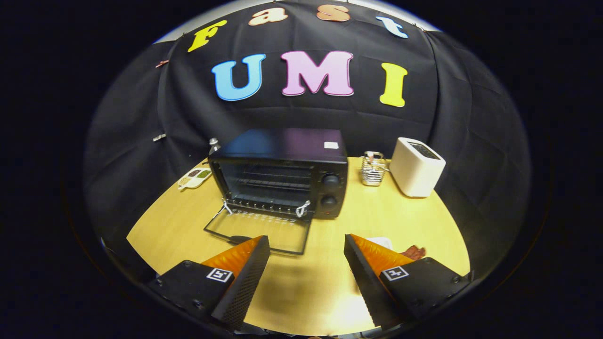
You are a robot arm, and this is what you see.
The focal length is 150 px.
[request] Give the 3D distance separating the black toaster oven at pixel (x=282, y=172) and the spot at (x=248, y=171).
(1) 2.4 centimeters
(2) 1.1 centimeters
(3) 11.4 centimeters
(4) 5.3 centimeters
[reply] (3)
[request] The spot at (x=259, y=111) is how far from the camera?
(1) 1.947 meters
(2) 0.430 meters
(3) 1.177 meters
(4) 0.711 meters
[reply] (4)
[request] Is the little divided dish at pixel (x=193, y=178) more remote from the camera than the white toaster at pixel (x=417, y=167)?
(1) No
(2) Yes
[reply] (2)
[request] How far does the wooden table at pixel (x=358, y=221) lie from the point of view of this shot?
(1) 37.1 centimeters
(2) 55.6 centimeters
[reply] (1)
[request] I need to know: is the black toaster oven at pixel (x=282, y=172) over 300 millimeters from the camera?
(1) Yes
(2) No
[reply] (1)
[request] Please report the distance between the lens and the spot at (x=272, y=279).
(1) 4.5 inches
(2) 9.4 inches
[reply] (2)
